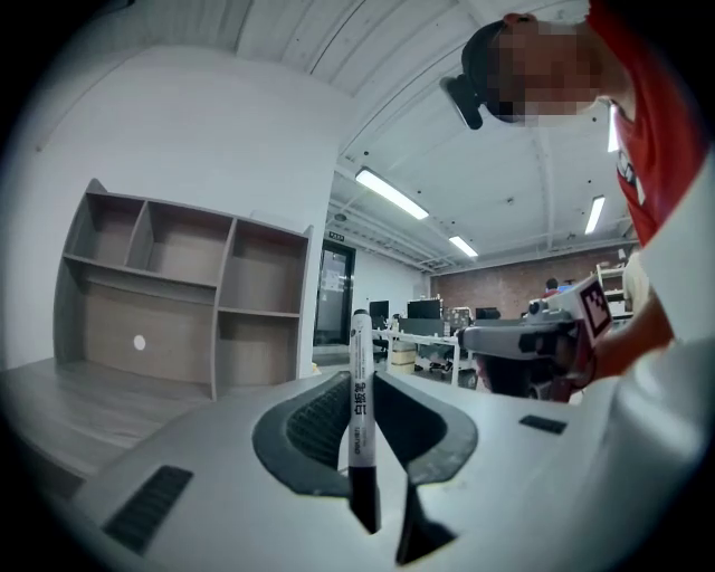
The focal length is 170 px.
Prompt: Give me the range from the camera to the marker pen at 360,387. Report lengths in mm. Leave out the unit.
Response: 100

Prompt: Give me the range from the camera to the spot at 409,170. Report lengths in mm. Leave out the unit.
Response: 1918

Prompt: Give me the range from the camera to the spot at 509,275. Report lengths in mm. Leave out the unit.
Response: 3541

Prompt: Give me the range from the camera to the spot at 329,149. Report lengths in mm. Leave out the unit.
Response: 834

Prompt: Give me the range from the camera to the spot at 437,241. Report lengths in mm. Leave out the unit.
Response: 3674

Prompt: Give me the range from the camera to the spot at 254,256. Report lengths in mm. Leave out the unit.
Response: 564

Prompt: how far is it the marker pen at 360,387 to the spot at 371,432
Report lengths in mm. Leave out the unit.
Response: 31

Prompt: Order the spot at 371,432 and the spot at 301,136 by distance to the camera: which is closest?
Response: spot at 371,432

